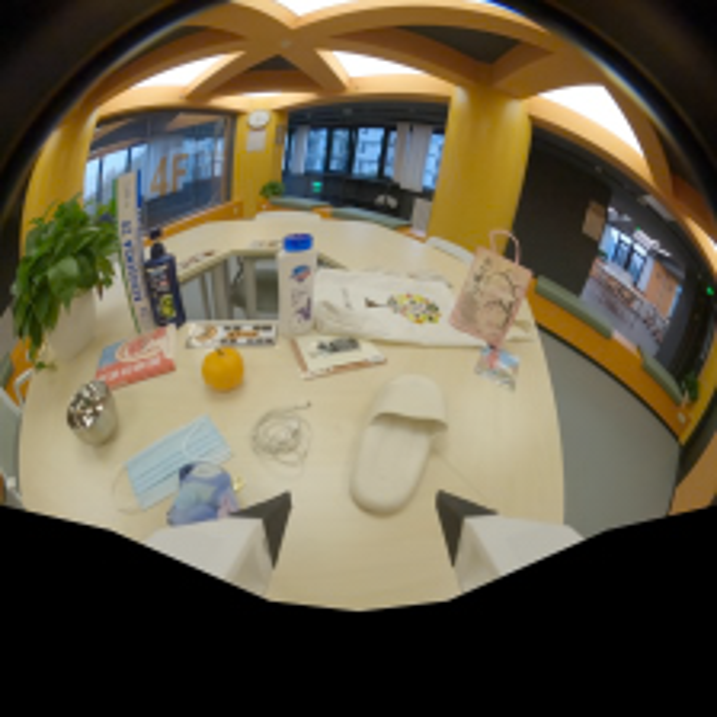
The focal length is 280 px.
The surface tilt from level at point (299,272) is 87°.
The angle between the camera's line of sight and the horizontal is 39°.
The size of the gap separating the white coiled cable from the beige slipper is 69 mm.
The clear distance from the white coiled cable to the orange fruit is 63 mm.
